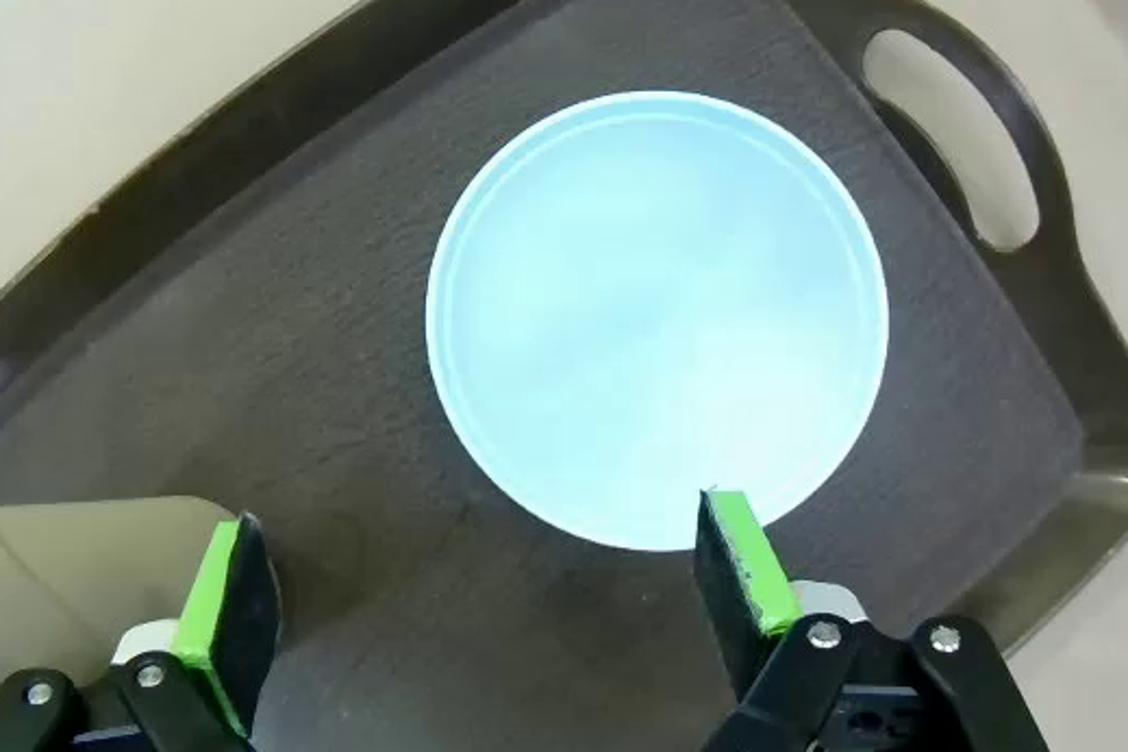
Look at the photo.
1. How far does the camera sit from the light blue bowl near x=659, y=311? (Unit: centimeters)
18.9cm
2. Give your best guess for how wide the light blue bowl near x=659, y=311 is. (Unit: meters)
0.113m
